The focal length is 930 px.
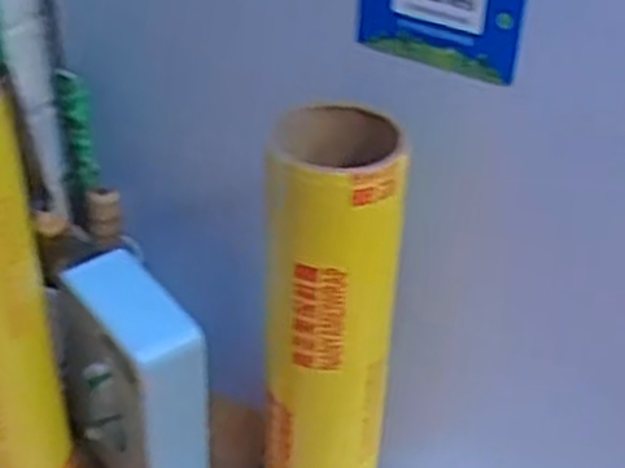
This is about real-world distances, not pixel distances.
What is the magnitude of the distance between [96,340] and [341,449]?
18.5cm

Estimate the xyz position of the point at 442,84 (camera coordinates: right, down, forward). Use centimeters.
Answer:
(8.6, -9.8, 60.7)

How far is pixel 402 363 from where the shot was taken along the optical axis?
76.8 cm

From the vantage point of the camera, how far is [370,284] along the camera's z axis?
0.570m

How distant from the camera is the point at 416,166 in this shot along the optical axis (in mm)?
668

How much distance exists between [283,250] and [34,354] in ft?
0.608

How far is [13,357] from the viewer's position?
0.613 meters

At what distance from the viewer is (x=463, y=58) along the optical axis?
0.585 meters

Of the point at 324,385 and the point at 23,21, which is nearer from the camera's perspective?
the point at 324,385

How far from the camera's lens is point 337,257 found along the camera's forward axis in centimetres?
55.5

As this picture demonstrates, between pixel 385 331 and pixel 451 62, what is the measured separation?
0.177 metres

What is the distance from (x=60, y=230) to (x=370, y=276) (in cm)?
26.2

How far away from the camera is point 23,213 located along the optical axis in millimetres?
587

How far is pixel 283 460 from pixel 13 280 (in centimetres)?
22.2

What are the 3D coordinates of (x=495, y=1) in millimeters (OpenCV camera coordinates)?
(112, -140, 557)

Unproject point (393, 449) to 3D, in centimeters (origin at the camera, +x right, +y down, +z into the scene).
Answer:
(6.9, 18.2, 78.0)

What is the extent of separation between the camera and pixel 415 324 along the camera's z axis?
74.6 cm

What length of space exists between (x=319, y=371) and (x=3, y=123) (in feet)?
0.790

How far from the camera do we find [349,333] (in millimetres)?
589
